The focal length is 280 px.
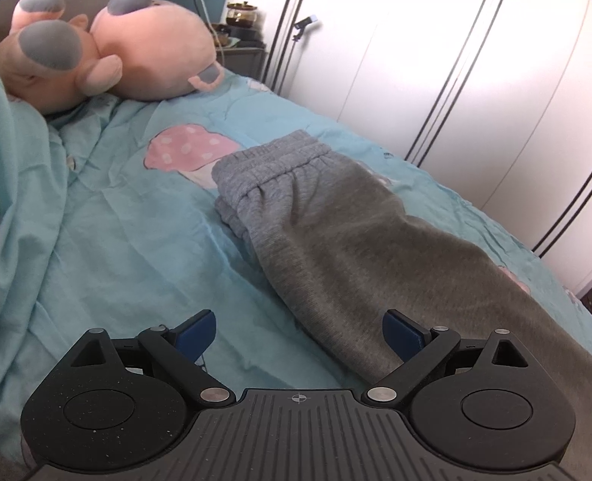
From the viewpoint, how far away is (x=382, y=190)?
12.87 inches

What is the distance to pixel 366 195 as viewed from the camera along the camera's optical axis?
0.312 meters

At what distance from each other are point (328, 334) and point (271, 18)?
161.5cm

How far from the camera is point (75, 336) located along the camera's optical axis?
0.504ft

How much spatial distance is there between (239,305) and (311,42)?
1.444m

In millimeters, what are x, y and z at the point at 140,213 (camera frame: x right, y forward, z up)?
(-155, 254, 28)

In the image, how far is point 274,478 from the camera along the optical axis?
0.037 meters

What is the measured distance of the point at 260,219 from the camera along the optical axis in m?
0.238

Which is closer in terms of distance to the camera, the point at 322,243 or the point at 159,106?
the point at 322,243

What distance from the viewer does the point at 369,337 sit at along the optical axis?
0.213 metres

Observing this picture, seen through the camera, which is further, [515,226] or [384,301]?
[515,226]

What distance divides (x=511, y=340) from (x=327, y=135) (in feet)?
1.616

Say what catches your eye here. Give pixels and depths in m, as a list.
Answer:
- big pink plush toy (108, 51): 0.306 m
- elastic waistband (271, 164): 0.274 m
- light blue bed sheet (127, 240): 0.227 m

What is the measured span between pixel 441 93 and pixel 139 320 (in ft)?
4.403

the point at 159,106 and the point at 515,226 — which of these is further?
the point at 515,226

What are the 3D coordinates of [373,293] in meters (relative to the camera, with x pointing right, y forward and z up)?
(0.068, 0.241, -0.047)

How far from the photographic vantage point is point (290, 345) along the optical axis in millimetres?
207

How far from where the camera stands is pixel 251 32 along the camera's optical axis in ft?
3.819
